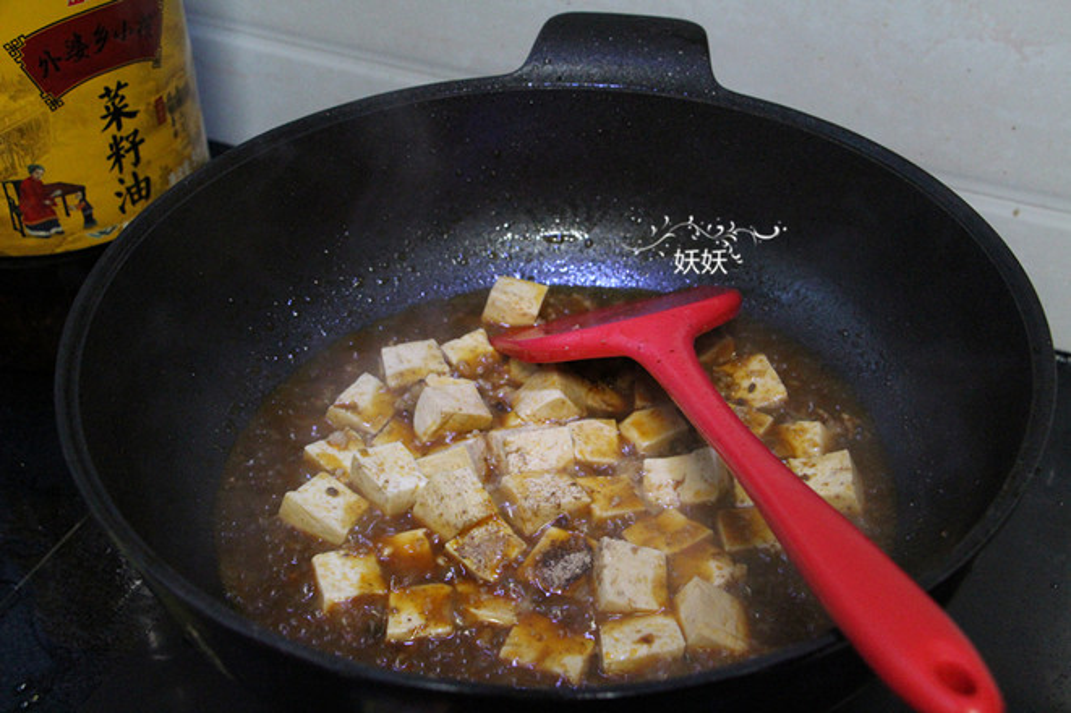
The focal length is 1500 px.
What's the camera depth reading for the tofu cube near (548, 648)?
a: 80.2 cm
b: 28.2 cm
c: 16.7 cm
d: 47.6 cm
d

